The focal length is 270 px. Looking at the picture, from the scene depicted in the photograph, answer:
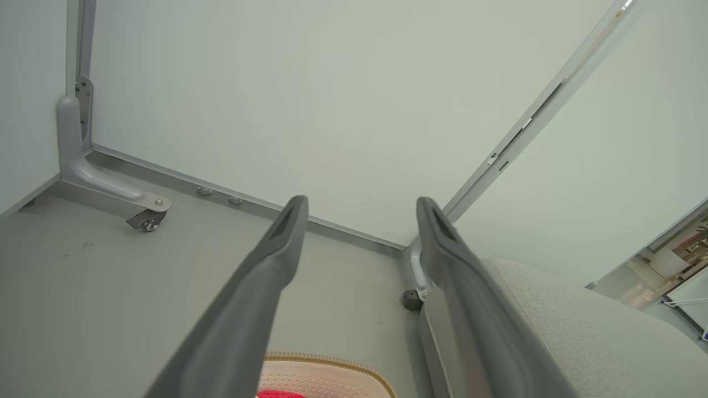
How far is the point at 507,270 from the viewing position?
23.34 inches

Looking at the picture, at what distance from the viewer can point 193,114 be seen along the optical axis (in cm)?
59.4

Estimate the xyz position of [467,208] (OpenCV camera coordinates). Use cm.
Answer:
(35.8, 5.3, 85.2)

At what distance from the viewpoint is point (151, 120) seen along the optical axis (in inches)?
23.21

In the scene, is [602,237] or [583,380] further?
[602,237]

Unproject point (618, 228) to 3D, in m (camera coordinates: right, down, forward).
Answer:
(1.007, 0.139, 0.988)

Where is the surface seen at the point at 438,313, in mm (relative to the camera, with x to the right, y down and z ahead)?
(202, 289, 638)

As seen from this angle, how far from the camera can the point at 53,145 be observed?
454 mm

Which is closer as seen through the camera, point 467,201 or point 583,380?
point 583,380

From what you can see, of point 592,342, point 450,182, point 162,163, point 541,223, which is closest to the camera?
point 592,342

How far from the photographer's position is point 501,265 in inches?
23.76

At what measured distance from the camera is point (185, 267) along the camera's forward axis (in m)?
0.575

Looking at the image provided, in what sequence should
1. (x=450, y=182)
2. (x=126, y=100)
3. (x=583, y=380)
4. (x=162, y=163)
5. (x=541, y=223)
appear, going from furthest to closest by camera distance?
(x=541, y=223) > (x=450, y=182) > (x=162, y=163) > (x=126, y=100) > (x=583, y=380)

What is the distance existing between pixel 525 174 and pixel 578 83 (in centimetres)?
26.9

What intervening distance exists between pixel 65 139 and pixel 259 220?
0.450m

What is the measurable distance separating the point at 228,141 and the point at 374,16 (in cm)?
42.3

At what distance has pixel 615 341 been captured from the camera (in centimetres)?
50.8

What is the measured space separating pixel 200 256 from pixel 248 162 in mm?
247

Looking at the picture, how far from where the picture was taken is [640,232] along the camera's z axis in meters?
1.021

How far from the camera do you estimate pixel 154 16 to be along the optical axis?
0.482 metres

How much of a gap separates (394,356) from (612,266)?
1.128 meters

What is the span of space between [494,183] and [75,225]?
3.393 feet

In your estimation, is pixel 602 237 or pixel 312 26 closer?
pixel 312 26
